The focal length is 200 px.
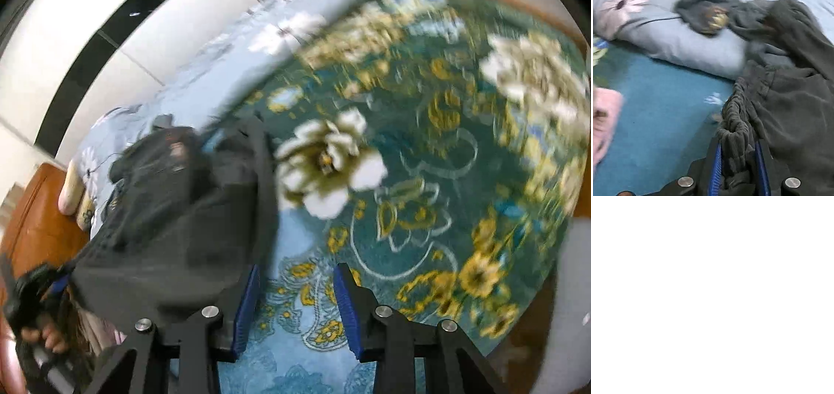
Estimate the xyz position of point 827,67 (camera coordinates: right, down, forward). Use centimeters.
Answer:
(22.1, -5.8, 34.3)

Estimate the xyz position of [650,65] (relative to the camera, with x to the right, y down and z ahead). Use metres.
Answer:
(-0.139, -0.070, 0.419)

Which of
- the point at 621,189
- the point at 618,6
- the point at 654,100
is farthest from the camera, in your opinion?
the point at 618,6

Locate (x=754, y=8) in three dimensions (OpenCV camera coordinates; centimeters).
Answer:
(11.2, -25.3, 51.7)

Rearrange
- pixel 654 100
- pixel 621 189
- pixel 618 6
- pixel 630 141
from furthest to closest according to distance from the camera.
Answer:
pixel 618 6
pixel 654 100
pixel 630 141
pixel 621 189

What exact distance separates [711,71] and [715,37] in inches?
3.07

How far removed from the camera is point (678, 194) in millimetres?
72

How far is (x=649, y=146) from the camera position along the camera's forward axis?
0.315 metres

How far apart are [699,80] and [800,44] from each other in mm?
225

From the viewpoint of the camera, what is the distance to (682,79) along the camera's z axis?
16.23 inches

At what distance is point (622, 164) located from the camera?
11.24 inches

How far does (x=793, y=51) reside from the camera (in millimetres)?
376

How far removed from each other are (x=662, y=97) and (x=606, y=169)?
0.172 metres

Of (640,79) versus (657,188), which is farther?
(640,79)

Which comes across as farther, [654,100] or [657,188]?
[654,100]

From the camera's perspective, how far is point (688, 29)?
435 mm

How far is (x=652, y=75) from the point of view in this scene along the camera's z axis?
40.6 centimetres

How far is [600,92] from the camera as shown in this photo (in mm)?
287

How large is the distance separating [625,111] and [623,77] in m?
0.084

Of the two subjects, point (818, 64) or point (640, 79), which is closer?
point (818, 64)

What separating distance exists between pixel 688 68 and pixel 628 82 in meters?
0.134

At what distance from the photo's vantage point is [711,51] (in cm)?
41.6

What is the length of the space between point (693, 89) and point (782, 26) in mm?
235
